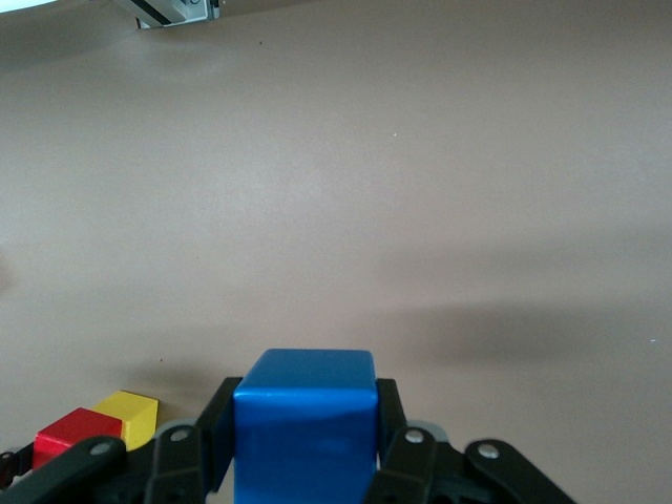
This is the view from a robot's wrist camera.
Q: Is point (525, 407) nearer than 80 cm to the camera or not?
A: Yes.
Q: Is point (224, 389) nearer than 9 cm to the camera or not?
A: No.
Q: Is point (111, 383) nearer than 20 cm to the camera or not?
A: No.
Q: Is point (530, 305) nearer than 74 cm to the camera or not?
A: Yes.
